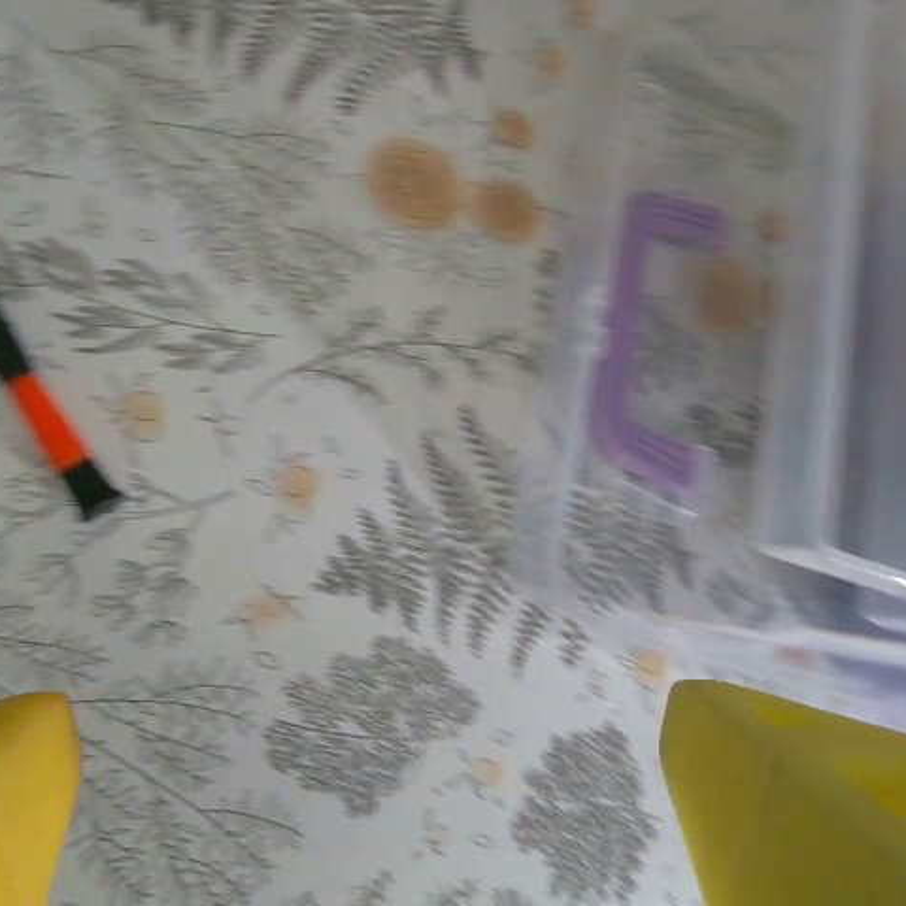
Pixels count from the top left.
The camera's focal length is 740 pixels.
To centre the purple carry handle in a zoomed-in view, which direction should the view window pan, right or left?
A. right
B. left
A
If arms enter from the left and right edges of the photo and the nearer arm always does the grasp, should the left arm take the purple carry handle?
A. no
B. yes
A
